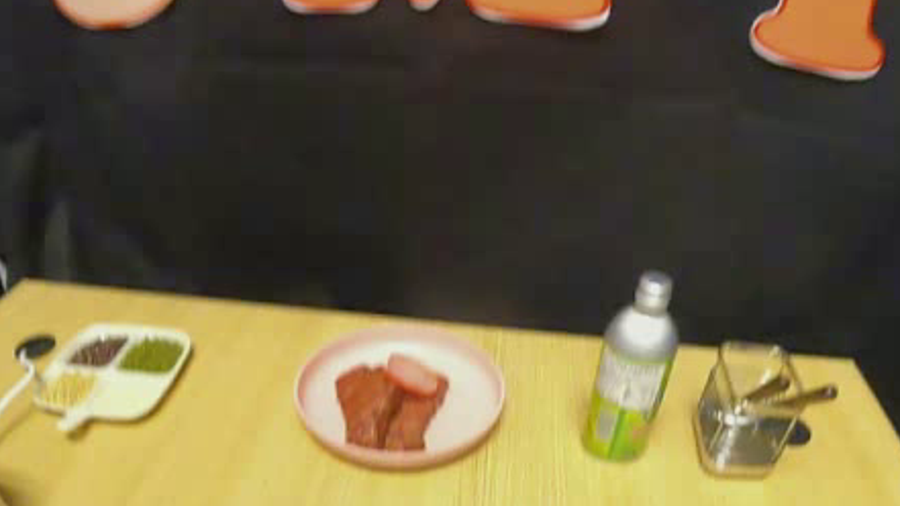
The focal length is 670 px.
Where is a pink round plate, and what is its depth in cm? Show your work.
Position in the image: (470, 411)
Edges: (294, 397), (503, 397)
Size in the image = 503 - 294 = 209 px
Real size ~ 20.4 cm
Depth = focal length * real size / size in the image = 670 * 20.4 / 209 = 65.4 cm
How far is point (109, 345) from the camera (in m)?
0.653
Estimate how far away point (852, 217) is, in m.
0.684
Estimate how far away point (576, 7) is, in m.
0.595
